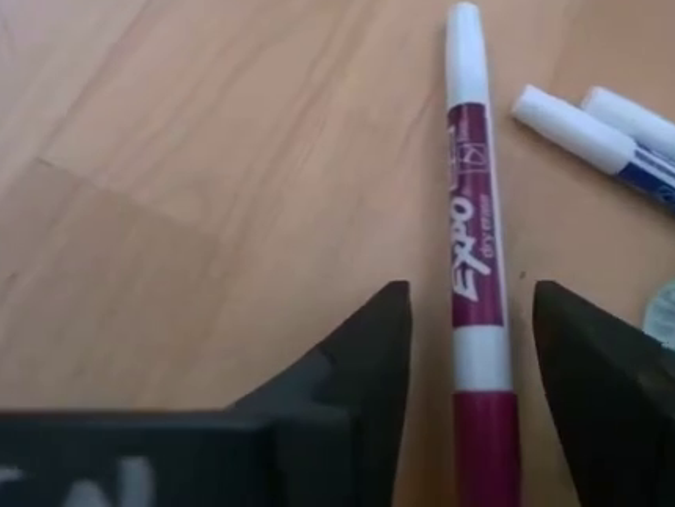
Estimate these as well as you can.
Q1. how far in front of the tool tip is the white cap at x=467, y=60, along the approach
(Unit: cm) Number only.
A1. 2.9

